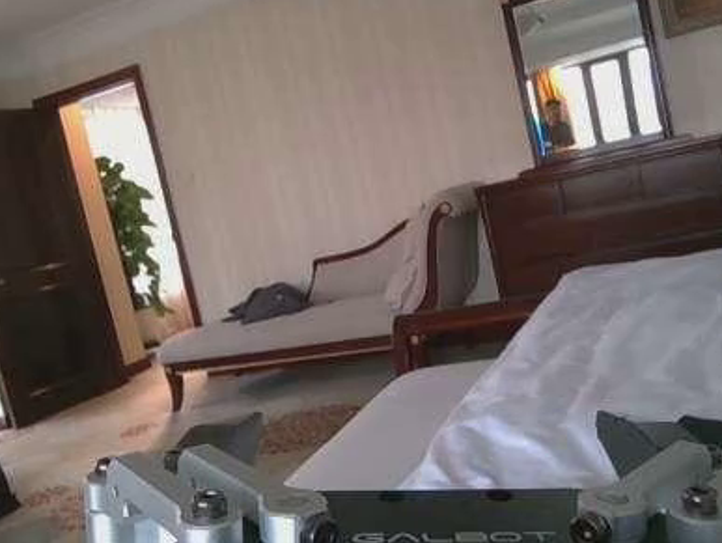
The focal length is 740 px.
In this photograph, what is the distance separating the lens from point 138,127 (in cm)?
497.3

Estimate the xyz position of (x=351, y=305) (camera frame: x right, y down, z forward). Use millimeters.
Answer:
(-48, 180, 3959)

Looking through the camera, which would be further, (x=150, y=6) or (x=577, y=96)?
(x=150, y=6)

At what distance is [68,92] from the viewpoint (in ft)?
16.18

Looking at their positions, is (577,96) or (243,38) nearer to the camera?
(577,96)

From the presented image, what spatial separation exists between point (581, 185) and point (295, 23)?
1.95 m

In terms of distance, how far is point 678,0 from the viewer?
3438 mm

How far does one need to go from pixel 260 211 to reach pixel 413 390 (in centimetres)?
283.6

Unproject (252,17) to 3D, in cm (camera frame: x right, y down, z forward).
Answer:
(-63.6, -149.6, 432.7)

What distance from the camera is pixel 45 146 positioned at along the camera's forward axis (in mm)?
5036

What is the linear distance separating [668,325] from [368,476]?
60.8cm

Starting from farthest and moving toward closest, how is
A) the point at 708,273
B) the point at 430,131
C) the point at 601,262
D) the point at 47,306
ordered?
the point at 47,306 > the point at 430,131 > the point at 601,262 > the point at 708,273

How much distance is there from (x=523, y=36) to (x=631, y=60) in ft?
1.82

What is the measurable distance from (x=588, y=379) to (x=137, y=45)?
4.29m

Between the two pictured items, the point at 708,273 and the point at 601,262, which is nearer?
the point at 708,273

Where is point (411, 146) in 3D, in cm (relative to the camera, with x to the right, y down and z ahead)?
(28.3, -70.0, 410.2)

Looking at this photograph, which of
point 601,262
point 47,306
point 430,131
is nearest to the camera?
point 601,262

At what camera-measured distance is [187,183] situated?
15.444ft

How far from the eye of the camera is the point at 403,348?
214.4cm

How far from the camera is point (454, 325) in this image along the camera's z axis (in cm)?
212.9

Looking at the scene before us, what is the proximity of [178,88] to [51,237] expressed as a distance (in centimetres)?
138.2

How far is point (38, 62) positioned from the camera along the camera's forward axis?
4.97 meters

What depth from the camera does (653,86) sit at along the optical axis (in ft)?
11.58
